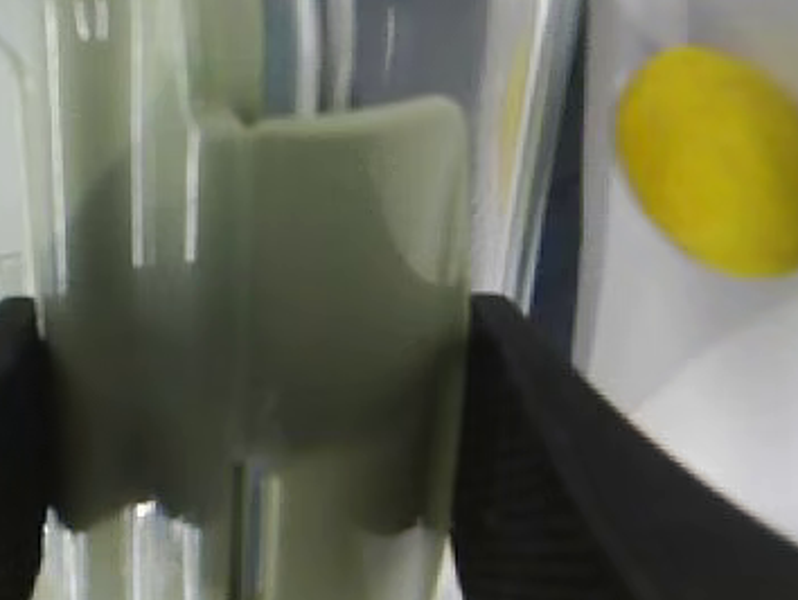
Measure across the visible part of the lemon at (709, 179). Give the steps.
Actual span ≈ 4.6 cm
Edges: (661, 228), (788, 100)
Span in pixels = √((788 − 661)² + (228 − 100)²) = 180 px
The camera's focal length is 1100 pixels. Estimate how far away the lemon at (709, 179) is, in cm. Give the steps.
Depth = focal length × actual span / span in pixels = 1100 × 4.6 / 180 = 28.1 cm
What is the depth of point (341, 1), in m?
0.085
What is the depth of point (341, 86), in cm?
8.6
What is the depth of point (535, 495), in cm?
8.6
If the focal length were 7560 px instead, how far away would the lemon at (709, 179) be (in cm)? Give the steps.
Depth = focal length × actual span / span in pixels = 7560 × 4.6 / 180 = 193.2 cm
